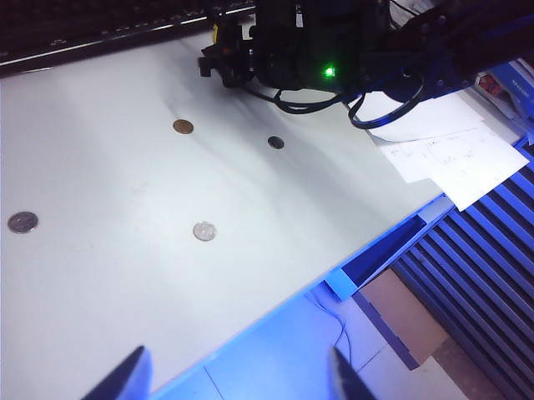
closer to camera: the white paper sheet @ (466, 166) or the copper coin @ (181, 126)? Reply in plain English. Of the white paper sheet @ (466, 166) and the copper coin @ (181, 126), nearest the camera position is the copper coin.
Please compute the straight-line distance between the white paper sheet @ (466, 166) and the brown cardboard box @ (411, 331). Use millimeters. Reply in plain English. Between the white paper sheet @ (466, 166) and the brown cardboard box @ (411, 331), the distance is 899 millimetres.
